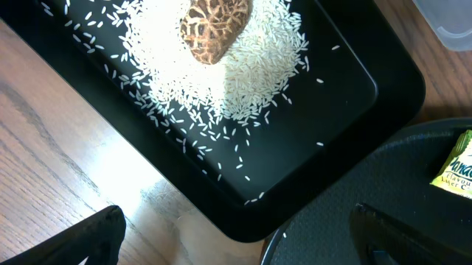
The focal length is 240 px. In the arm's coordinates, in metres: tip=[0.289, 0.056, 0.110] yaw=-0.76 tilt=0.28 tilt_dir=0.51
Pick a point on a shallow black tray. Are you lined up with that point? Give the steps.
Shallow black tray: pixel (346, 112)
Where the gripper would land: (225, 146)
Offset right in the image: about 0.108 m
Offset up in the image: about 0.029 m
Image right, in the arm's axes = (cos(yaw), sin(yaw)) = (cos(-0.76), sin(-0.76)) = (0.725, -0.689)
Image up, in the arm's axes = (-sin(yaw), cos(yaw)) = (0.689, 0.725)
Move = offset right * image right + offset up * image up = 0.108 * (0.725, -0.689) + 0.029 * (0.689, 0.725) = (0.098, -0.053) m
Goal = tip + move = (0.289, 0.056) + (0.098, -0.053) = (0.387, 0.003) m
Length of the move = sqrt(0.098^2 + (-0.053)^2) = 0.111 m
Lined up (within 0.02 m)? 0.111 >= 0.02, so no
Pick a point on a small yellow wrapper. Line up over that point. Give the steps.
Small yellow wrapper: pixel (453, 179)
Where the gripper would land: (225, 146)
Offset right in the image: about 0.209 m
Offset up in the image: about -0.031 m
Image right, in the arm's axes = (cos(yaw), sin(yaw)) = (cos(-0.76), sin(-0.76)) = (0.725, -0.689)
Image up, in the arm's axes = (-sin(yaw), cos(yaw)) = (0.689, 0.725)
Move = offset right * image right + offset up * image up = 0.209 * (0.725, -0.689) + (-0.031) * (0.689, 0.725) = (0.130, -0.166) m
Goal = tip + move = (0.289, 0.056) + (0.130, -0.166) = (0.419, -0.110) m
Length of the move = sqrt(0.130^2 + (-0.166)^2) = 0.211 m
Lined up before moving (within 0.02 m)? 0.211 >= 0.02, so no
